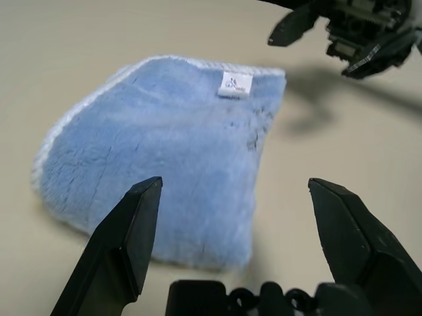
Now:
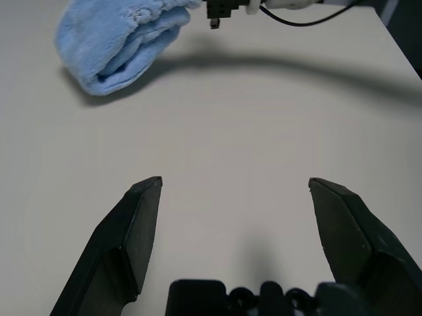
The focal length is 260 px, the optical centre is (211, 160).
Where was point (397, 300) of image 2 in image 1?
on the gripper
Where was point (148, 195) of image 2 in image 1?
on the gripper
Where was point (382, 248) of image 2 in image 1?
on the gripper
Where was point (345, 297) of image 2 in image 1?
on the gripper
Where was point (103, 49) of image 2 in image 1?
moved
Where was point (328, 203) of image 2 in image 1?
on the gripper
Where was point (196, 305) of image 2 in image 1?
on the gripper
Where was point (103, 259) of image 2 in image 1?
on the gripper
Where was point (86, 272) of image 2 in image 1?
on the gripper
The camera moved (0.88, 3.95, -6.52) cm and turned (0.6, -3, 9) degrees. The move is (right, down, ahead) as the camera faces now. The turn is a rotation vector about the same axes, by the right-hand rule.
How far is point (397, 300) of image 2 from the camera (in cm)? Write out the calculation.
Match in image 1: it moves with the camera, so can't triangulate
Depth by eye ≈ 6.7 cm
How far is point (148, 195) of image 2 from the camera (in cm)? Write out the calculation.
Match in image 1: it moves with the camera, so can't triangulate
Depth by eye ≈ 10.4 cm
